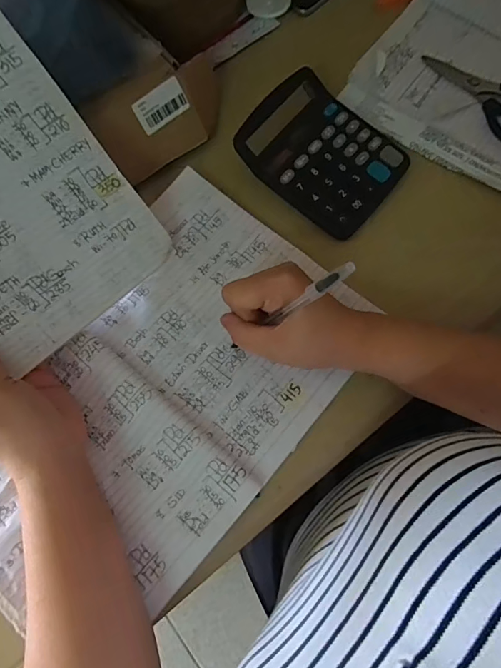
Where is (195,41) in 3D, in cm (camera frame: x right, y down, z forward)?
(-5.5, -29.0, 43.1)

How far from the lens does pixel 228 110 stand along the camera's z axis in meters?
0.45

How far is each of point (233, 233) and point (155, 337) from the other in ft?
0.41

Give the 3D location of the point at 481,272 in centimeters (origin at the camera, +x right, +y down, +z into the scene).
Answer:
(20.8, -5.5, 39.2)

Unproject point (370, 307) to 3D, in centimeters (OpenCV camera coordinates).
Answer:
(10.8, -2.4, 39.0)

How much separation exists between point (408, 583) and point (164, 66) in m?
0.43

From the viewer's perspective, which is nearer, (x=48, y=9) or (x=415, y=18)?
(x=48, y=9)

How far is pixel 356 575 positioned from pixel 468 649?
0.218 feet

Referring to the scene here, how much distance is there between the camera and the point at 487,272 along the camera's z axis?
0.39 metres

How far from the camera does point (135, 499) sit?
13.67 inches

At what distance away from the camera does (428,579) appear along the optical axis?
199 millimetres

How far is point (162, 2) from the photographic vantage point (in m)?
0.40

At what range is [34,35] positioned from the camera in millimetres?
334

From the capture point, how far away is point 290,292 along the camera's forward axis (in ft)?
1.02

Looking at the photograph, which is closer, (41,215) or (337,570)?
(337,570)

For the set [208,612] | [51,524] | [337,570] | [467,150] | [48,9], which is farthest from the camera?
[208,612]

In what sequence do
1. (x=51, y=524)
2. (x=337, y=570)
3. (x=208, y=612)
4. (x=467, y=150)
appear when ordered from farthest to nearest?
(x=208, y=612) → (x=467, y=150) → (x=51, y=524) → (x=337, y=570)

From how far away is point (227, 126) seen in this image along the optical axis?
17.57 inches

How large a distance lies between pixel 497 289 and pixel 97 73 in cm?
39.1

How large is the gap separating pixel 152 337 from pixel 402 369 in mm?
212

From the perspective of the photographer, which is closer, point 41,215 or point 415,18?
point 41,215

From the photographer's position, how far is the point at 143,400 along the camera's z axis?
14.14 inches

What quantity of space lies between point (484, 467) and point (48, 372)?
1.076ft
